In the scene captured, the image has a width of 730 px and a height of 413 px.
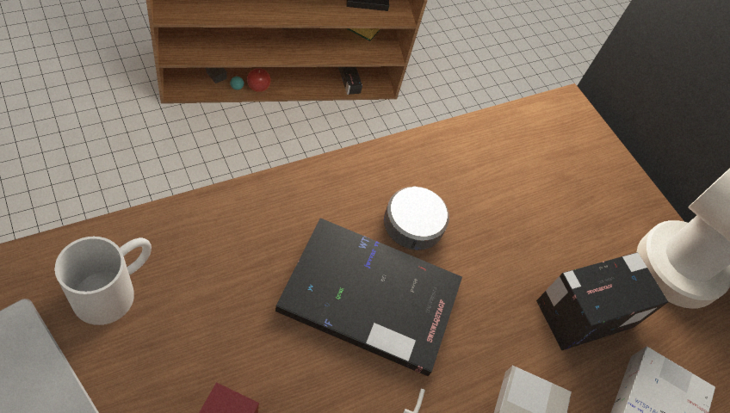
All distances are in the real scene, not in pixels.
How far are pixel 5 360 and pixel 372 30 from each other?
1436mm

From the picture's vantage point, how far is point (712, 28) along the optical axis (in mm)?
877

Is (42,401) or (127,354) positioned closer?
(42,401)

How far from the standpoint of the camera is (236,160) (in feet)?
5.91

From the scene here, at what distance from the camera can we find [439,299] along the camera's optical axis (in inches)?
32.18

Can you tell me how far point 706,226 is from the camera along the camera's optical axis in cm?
81.8

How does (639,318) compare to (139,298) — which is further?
(639,318)

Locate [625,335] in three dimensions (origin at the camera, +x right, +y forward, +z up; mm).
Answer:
(344, 854, -171)

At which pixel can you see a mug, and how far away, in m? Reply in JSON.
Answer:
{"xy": [95, 273], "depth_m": 0.773}

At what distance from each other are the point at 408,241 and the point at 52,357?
440mm

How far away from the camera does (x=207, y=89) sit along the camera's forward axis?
191.0 cm

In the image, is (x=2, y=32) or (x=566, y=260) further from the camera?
(x=2, y=32)

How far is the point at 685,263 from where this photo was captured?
86.4 centimetres

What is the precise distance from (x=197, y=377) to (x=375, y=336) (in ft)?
0.69

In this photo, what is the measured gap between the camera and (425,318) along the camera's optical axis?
80.0 centimetres

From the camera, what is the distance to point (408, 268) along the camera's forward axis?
83.5 cm

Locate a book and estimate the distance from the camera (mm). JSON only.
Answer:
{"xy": [371, 296], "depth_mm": 804}

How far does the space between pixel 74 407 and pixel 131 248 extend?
17.6cm

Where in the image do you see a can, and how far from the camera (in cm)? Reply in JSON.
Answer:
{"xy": [416, 218], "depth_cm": 85.6}

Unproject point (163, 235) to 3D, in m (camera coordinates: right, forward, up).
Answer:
(-0.255, 0.820, -0.037)

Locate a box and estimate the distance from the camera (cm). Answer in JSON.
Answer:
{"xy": [600, 300], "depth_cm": 77.7}
